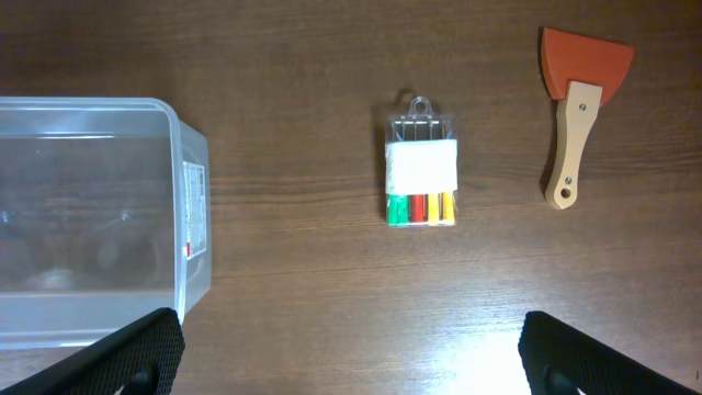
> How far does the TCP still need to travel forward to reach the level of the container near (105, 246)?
235 millimetres.
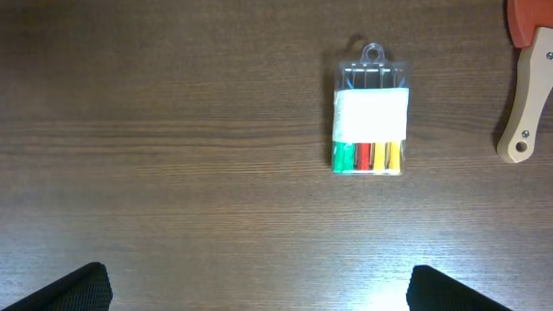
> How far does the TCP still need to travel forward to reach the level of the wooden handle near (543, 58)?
244 millimetres.
